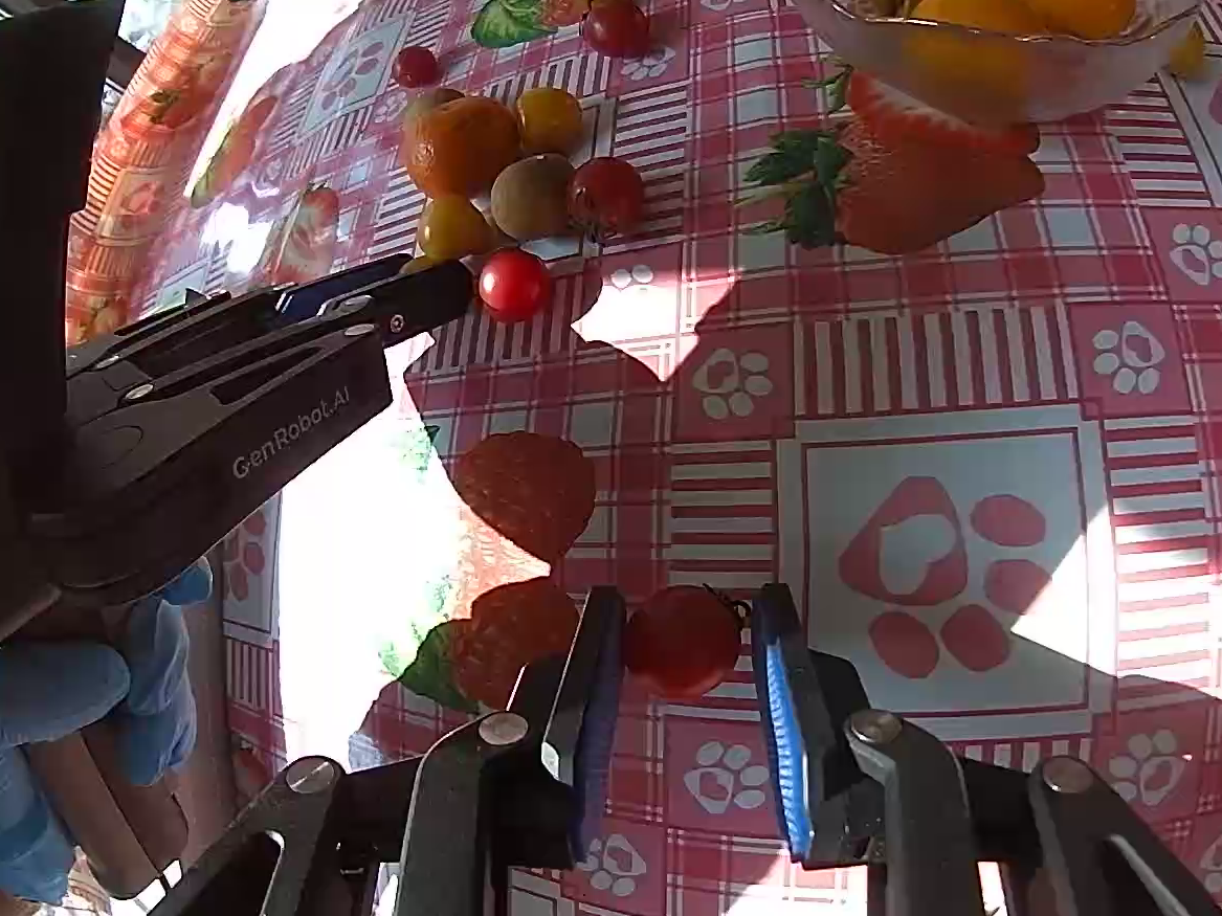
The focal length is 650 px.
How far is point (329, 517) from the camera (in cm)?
19.5
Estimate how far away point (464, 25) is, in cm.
24.4
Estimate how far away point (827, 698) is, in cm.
8.3
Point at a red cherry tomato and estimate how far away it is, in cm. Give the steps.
Position in the image: (517, 284)
Edges: (484, 304), (543, 265)
Size in pixels = √((543 − 484)² + (304 − 265)²) = 71 px
Physical size ≈ 2.0 cm
Distance from the camera = focal length × physical size / size in pixels = 650 × 2.0 / 71 = 18.3 cm
